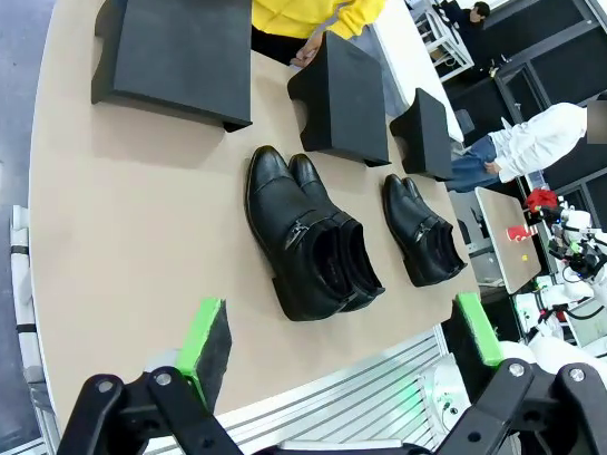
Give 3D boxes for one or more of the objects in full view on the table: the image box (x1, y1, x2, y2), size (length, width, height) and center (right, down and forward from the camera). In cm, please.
1. black leather shoe: [245, 146, 353, 321]; [25.9, 5.7, 9.8]; [-2.0, 0.2, 56.6] cm

